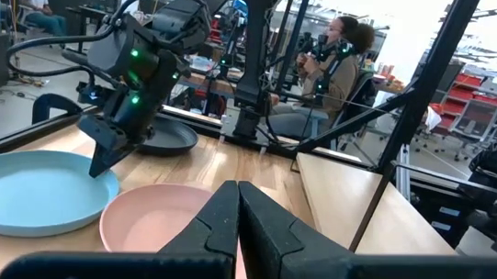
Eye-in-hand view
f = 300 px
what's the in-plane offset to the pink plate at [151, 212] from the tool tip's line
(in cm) 9.8 to the left / 17.8 down
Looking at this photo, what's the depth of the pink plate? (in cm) 41.6
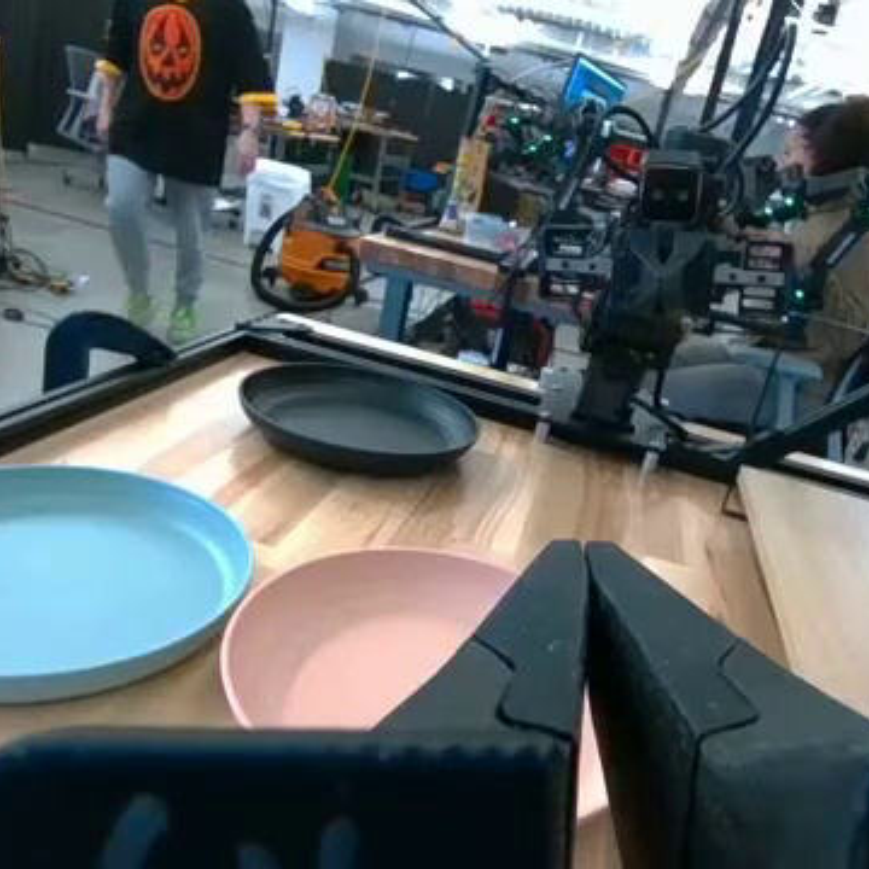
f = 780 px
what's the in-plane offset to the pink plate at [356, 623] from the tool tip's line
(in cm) 9.8 to the left / 17.8 down
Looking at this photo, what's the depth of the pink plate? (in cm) 41.5
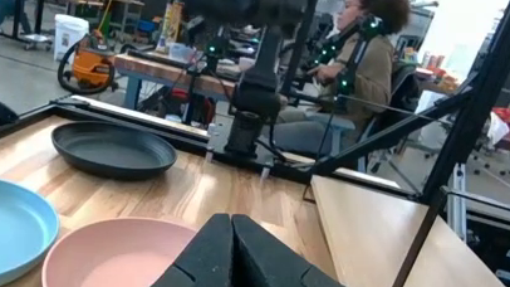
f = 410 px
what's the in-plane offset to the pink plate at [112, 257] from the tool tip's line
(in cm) 9.8 to the left / 17.8 down
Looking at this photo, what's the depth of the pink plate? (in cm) 41.5
